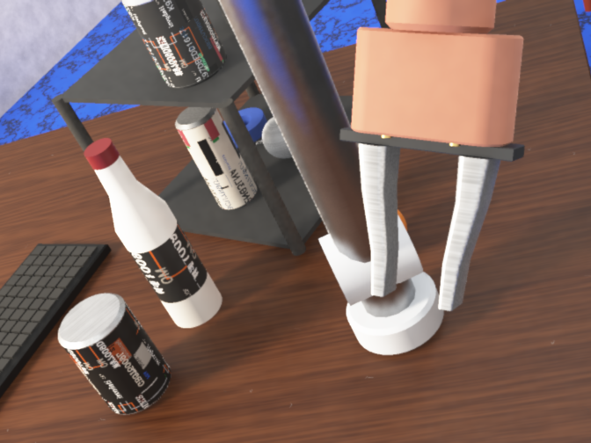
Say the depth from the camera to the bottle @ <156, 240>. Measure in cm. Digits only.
92.9
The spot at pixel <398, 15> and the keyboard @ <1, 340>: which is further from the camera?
keyboard @ <1, 340>
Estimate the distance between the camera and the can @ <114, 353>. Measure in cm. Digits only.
87.7
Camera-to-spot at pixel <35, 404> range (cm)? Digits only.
100.0
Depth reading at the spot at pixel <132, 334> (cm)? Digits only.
89.0
